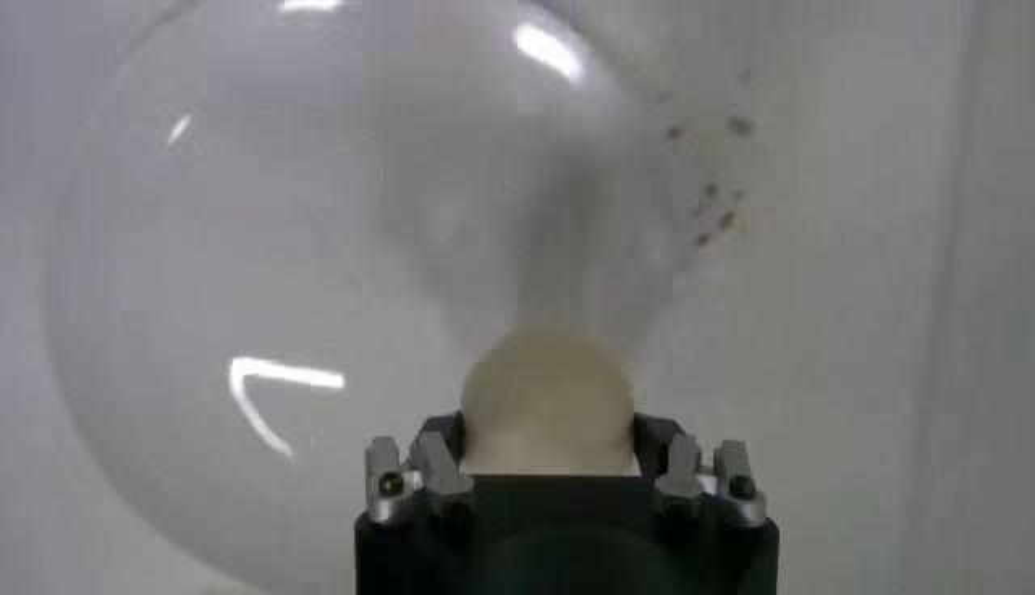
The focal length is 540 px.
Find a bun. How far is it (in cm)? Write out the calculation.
Pixel: (545, 400)
Endpoints: (461, 401), (633, 401)
Apparent size = 633 − 461 = 172 px
Physical size ≈ 7.3 cm
Depth = focal length × physical size ÷ apparent size = 540 × 7.3 ÷ 172 = 22.9 cm
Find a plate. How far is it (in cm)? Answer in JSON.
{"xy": [243, 259], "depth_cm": 27.5}
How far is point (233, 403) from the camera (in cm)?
27.9
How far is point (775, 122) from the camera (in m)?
0.317
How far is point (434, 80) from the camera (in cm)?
27.9
